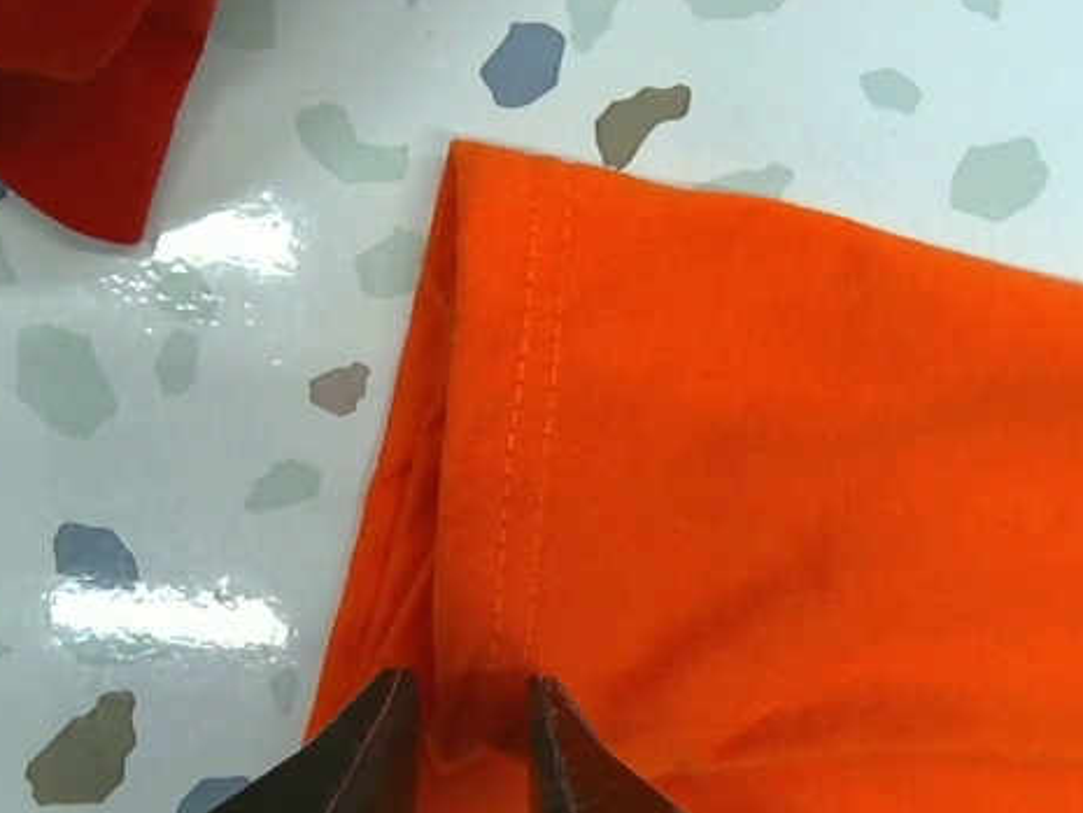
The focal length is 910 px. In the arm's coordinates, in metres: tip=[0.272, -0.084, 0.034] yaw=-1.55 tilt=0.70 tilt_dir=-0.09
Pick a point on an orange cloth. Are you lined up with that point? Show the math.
Orange cloth: pixel (865, 520)
Where the gripper would land if it went straight down: (465, 666)
Gap right in the image ≈ 0.076 m
Gap up in the image ≈ 0.025 m
Image right, in the arm's axes = (cos(yaw), sin(yaw)) = (cos(-1.55), sin(-1.55)) = (0.021, -1.000)
Image up, in the arm's axes = (-sin(yaw), cos(yaw)) = (1.000, 0.021)
Move = gap right · image right + gap up · image up = 0.076 · (0.021, -1.000) + 0.025 · (1.000, 0.021) = (0.027, -0.075) m
Target = tip + move = (0.272, -0.084) + (0.027, -0.075) = (0.299, -0.159) m
Length of the move = √(0.027² + (-0.075)²) = 0.080 m
Lined up (within 0.02 m)? 0.080 ≥ 0.02, so no
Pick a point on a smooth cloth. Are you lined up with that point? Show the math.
Smooth cloth: pixel (73, 108)
Where the gripper would land if it went straight down: (465, 666)
Gap right in the image ≈ -0.057 m
Gap up in the image ≈ 0.089 m
Image right, in the arm's axes = (cos(yaw), sin(yaw)) = (cos(-1.55), sin(-1.55)) = (0.021, -1.000)
Image up, in the arm's axes = (-sin(yaw), cos(yaw)) = (1.000, 0.021)
Move = gap right · image right + gap up · image up = -0.057 · (0.021, -1.000) + 0.089 · (1.000, 0.021) = (0.088, 0.059) m
Target = tip + move = (0.272, -0.084) + (0.088, 0.059) = (0.360, -0.025) m
Length of the move = √(0.088² + 0.059²) = 0.106 m
Lined up (within 0.02 m)? 0.106 ≥ 0.02, so no
